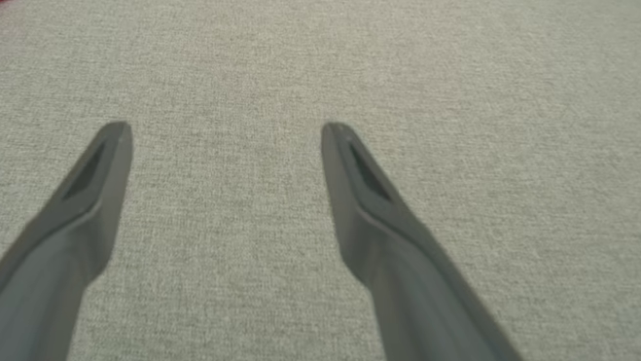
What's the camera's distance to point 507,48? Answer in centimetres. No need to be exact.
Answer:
Approximately 32 centimetres.
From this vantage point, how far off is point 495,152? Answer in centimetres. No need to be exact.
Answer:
Approximately 25 centimetres.
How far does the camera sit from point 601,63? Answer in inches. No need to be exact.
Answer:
Approximately 13 inches.
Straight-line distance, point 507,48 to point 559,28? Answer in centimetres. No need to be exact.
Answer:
Approximately 6 centimetres.
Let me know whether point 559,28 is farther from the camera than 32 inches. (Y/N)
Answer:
N.
